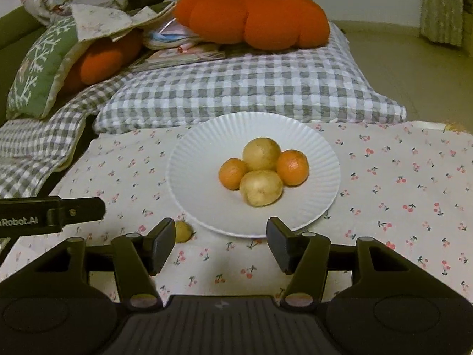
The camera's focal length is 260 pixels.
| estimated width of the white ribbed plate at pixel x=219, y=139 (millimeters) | 218 |
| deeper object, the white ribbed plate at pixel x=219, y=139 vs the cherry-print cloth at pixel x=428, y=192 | white ribbed plate |
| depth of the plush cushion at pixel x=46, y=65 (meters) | 0.520 |
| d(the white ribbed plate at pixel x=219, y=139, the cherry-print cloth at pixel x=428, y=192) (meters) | 0.310 |
